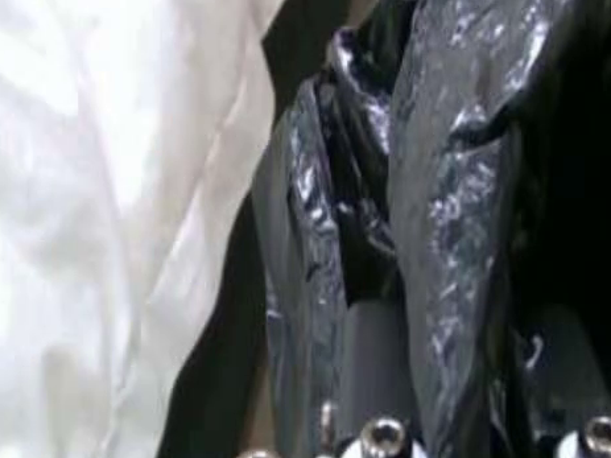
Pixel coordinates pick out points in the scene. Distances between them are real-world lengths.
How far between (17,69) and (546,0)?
0.693 feet

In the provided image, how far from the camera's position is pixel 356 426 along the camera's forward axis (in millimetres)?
93

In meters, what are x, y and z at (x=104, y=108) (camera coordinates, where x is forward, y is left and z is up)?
(0.285, 0.082, 0.037)

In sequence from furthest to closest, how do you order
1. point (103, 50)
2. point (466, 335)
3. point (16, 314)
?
point (103, 50), point (16, 314), point (466, 335)

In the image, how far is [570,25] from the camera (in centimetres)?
8.9

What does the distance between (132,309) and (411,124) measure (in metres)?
0.212

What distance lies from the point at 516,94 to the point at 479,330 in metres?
0.025

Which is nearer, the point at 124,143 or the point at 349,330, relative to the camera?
the point at 349,330

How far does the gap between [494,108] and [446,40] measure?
0.80 inches

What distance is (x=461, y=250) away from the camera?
8.7cm

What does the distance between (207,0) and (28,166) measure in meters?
0.134

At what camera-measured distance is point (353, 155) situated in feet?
0.470

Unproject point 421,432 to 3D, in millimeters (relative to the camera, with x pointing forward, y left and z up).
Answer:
(91, -17, -22)

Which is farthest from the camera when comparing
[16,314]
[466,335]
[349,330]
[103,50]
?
[103,50]

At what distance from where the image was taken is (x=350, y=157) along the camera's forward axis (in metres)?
0.143

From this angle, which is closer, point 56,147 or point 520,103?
point 520,103

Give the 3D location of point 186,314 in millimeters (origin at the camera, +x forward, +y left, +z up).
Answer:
(343, 60, -34)

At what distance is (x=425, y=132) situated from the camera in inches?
3.99

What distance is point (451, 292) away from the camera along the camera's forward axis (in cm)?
8.7

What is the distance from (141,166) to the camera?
302mm

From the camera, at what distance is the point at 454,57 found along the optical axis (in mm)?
100

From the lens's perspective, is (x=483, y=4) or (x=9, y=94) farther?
(x=9, y=94)

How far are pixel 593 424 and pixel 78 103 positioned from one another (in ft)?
0.769
